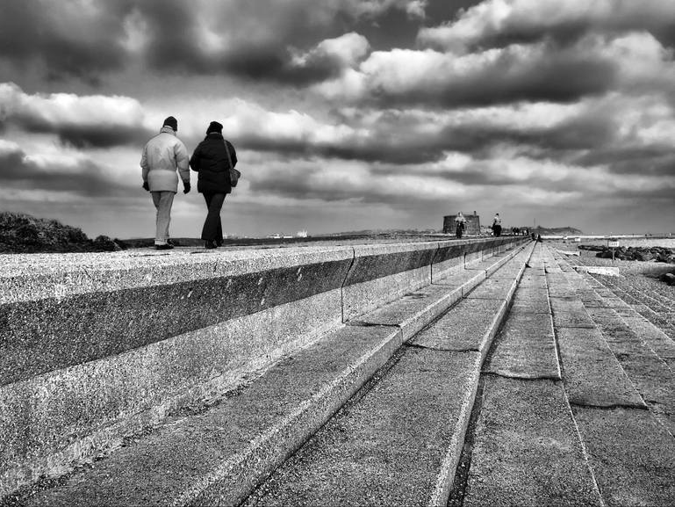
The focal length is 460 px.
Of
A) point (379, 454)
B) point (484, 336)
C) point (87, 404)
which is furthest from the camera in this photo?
point (484, 336)

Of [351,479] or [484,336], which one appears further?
[484,336]

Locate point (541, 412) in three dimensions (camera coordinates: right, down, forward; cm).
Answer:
(120, 93, 270)

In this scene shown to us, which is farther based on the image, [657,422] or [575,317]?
[575,317]

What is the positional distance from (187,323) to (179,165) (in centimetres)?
518

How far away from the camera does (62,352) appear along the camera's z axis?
1567 mm

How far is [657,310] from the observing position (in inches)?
359

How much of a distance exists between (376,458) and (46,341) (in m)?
1.33

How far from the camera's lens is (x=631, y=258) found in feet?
121

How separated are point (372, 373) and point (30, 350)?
205cm

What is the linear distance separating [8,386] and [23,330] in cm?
17

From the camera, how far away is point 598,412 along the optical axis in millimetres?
2918

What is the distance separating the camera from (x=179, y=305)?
2075mm

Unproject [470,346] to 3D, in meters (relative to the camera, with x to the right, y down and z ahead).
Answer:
(1.07, 0.75, 3.70)

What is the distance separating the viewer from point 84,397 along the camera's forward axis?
1.65 meters

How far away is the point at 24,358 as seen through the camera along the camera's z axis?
1.45 metres

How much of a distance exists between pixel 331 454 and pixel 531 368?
2175mm

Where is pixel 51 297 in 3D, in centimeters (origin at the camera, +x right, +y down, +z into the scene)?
(-92, 14, 148)

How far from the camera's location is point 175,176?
6.81 meters

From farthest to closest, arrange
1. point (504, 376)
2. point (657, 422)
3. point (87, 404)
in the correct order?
1. point (504, 376)
2. point (657, 422)
3. point (87, 404)

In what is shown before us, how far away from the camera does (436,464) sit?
1.88 meters

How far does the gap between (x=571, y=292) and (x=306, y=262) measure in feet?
25.3
